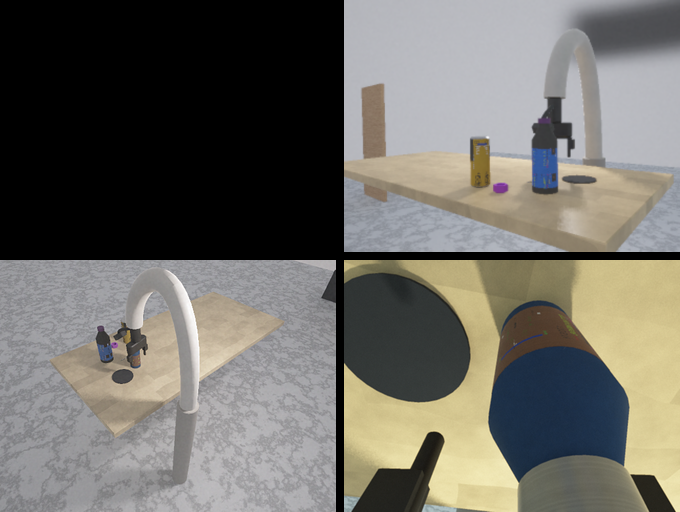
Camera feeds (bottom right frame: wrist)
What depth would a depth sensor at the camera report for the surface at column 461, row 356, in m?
about 0.15 m
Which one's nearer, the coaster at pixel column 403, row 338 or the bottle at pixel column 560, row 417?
the bottle
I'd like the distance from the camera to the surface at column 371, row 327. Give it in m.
about 0.14 m
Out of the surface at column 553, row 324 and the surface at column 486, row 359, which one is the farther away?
the surface at column 486, row 359
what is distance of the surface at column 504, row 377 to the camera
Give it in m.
about 0.07 m
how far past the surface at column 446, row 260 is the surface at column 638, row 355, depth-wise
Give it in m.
about 0.03 m
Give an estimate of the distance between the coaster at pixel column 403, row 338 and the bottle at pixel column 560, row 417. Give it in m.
about 0.13 m
